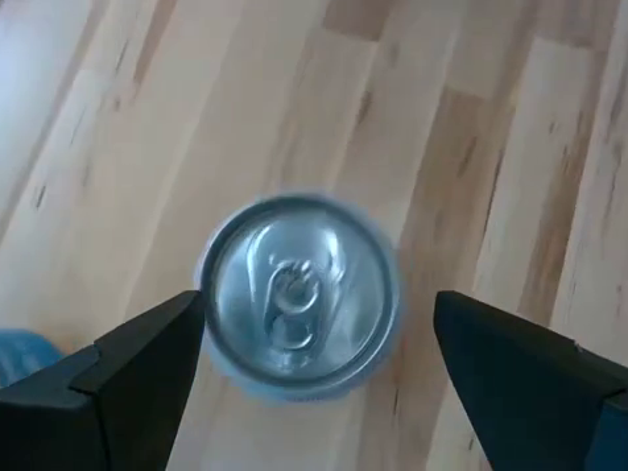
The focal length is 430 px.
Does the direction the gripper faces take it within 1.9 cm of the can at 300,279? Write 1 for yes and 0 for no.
1

